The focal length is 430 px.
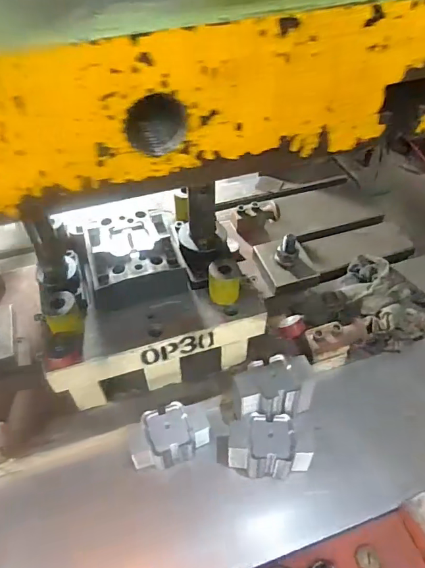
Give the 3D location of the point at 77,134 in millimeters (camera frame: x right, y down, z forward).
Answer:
(-62, -69, 197)

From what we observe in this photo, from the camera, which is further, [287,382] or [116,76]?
[287,382]

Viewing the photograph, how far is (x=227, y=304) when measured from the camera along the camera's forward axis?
571 mm

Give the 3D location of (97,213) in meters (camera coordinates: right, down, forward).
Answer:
(-0.170, -0.105, 0.631)

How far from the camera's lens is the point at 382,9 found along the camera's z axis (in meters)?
0.20

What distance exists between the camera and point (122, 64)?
183 millimetres

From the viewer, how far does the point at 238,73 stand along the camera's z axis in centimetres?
20.2

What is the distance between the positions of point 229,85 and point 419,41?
0.10 meters

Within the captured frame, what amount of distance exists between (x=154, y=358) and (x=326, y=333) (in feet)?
0.83

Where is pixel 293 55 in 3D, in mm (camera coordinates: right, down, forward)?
(39, -110, 205)

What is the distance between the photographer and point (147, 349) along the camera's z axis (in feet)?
1.77

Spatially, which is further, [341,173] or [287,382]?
[341,173]

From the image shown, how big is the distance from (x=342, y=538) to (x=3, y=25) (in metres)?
0.59

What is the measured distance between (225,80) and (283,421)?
1.435 ft

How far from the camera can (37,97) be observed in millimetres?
181

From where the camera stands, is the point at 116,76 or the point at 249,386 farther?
the point at 249,386

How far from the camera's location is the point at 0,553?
1.781 feet

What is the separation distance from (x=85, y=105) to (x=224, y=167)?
0.269 ft

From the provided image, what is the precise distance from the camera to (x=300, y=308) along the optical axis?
0.73 m

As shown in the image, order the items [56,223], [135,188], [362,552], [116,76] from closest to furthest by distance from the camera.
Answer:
[116,76], [135,188], [362,552], [56,223]

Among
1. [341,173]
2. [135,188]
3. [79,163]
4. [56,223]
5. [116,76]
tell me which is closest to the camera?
[116,76]

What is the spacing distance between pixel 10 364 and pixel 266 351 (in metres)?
0.38

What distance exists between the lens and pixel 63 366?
509 millimetres
